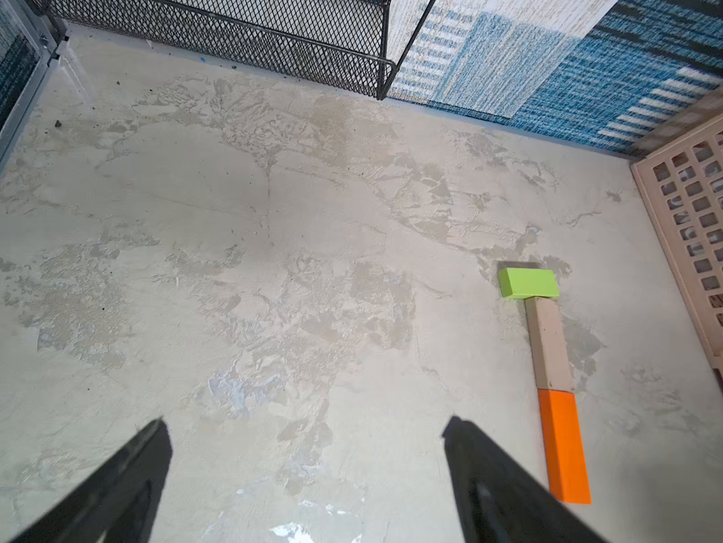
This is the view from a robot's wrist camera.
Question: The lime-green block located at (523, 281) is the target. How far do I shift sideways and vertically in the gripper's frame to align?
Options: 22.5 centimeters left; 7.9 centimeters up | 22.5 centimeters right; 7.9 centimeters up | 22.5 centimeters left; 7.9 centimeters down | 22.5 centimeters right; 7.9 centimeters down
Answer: 22.5 centimeters right; 7.9 centimeters down

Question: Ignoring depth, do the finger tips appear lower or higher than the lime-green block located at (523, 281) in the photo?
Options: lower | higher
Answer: lower

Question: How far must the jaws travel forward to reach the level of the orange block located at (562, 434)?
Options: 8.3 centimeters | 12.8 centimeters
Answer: 12.8 centimeters

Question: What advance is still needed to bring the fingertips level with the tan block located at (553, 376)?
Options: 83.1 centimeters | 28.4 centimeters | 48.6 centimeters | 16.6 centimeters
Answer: 16.6 centimeters

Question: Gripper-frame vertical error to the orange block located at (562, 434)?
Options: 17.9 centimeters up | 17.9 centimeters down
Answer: 17.9 centimeters down

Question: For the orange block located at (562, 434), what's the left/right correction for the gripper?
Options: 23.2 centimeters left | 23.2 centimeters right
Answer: 23.2 centimeters right

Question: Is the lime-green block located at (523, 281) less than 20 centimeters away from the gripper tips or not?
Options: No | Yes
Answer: No

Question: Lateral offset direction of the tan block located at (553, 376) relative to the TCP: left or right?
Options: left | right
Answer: right

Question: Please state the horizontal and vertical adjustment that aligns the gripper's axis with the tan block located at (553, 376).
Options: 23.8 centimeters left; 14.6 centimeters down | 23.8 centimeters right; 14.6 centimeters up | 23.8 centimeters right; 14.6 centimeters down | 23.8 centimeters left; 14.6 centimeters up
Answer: 23.8 centimeters right; 14.6 centimeters down

